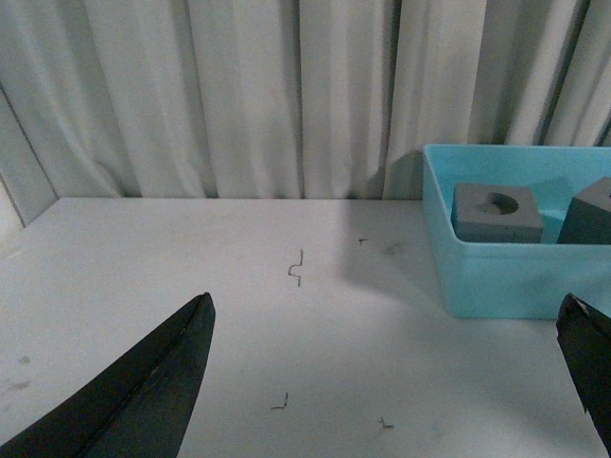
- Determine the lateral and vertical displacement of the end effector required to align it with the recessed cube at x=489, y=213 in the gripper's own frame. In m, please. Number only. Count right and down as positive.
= 0.158, 0.169
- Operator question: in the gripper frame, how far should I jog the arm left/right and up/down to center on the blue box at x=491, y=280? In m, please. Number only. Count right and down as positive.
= 0.140, 0.196
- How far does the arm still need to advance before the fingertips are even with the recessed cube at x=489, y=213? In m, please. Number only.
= 0.326
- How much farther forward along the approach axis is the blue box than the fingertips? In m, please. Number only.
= 0.244
